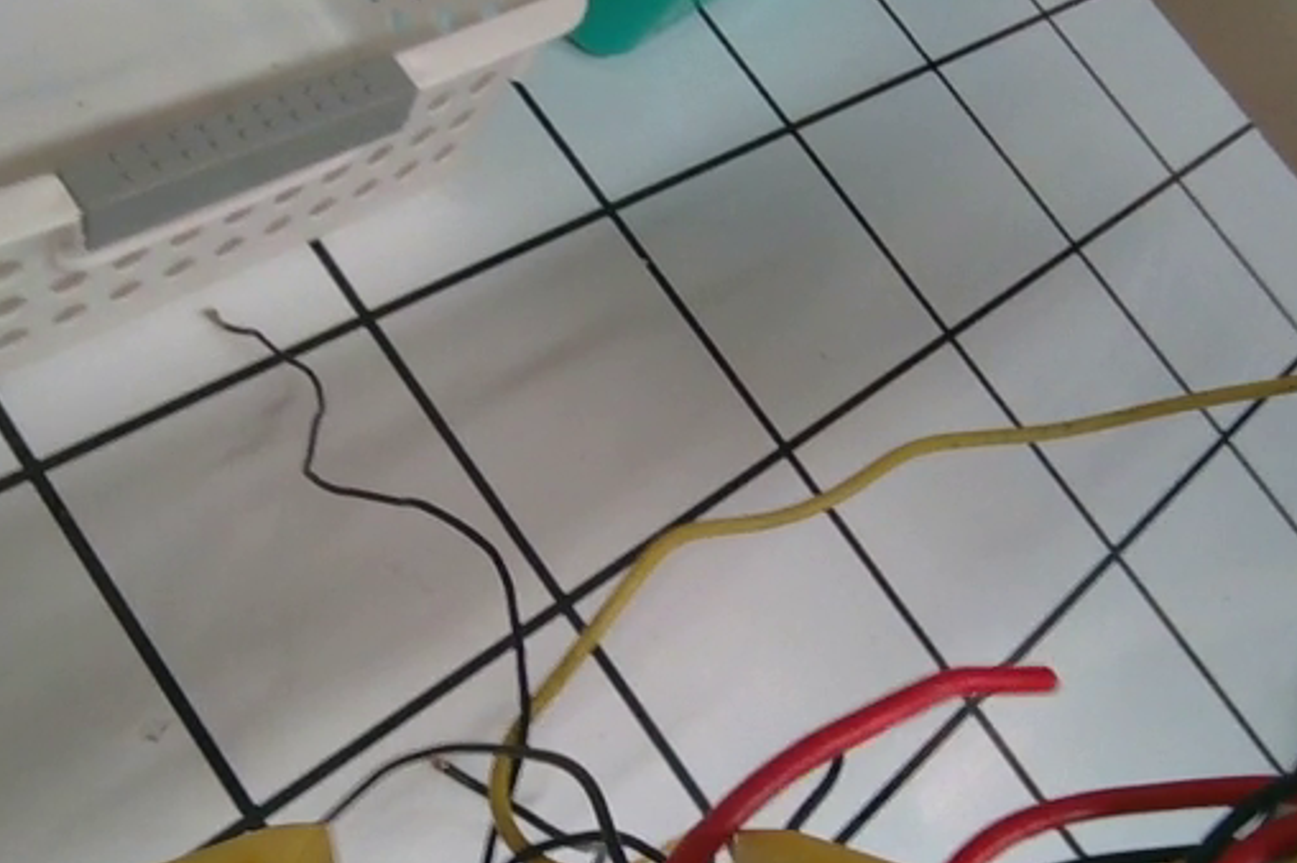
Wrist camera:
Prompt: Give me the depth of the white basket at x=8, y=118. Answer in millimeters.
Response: Maybe 272 millimeters.

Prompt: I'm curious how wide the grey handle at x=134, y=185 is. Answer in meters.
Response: Something like 0.016 meters.

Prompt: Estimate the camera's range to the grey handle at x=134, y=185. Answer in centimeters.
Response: Maybe 18.8 centimeters.

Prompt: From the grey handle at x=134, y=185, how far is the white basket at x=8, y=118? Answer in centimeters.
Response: Best guess: 11.6 centimeters.

